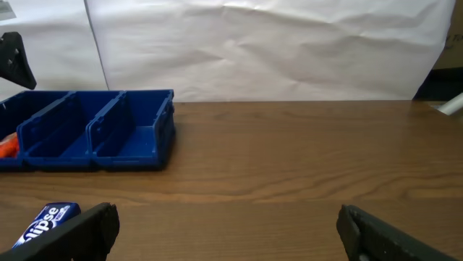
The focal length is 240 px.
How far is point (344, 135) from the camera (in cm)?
47.2
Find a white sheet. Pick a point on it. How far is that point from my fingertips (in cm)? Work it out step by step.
Where the fingertips would meet: at (230, 205), depth: about 9.9 cm
White sheet: at (275, 50), depth: about 54.4 cm
Forward = object depth - fingertip depth = 54.4 - 9.9 = 44.5 cm
Right of the fingertips: about 10.3 cm
Down from the fingertips: about -22.0 cm
Total distance = sqrt(forward^2 + right^2 + down^2) = sqrt(44.5^2 + 10.3^2 + (-22.0)^2) = 50.7 cm
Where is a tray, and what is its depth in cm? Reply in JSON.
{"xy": [130, 138], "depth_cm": 45.6}
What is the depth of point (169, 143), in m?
0.425
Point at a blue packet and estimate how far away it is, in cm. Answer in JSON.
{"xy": [46, 222], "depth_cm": 26.4}
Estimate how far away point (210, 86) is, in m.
0.584
